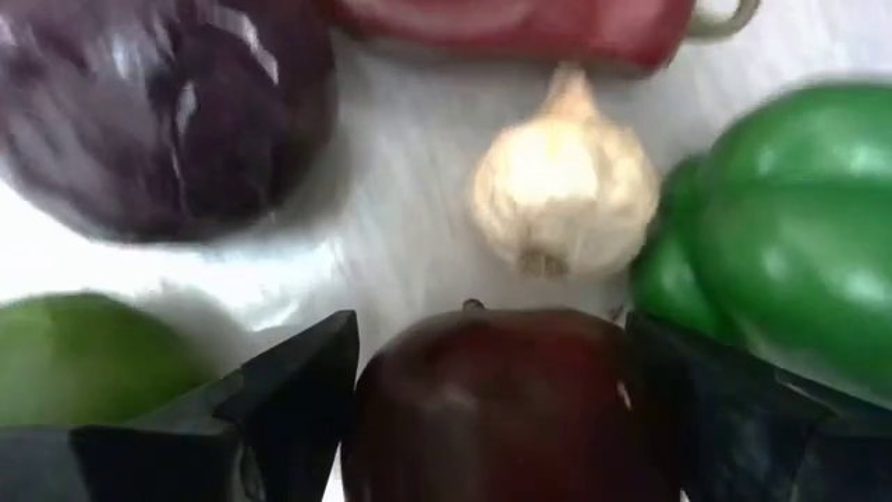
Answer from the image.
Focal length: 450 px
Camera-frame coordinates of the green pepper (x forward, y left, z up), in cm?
8.5, -6.3, -0.2

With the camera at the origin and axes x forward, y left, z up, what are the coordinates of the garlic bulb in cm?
9.3, -2.4, 1.4

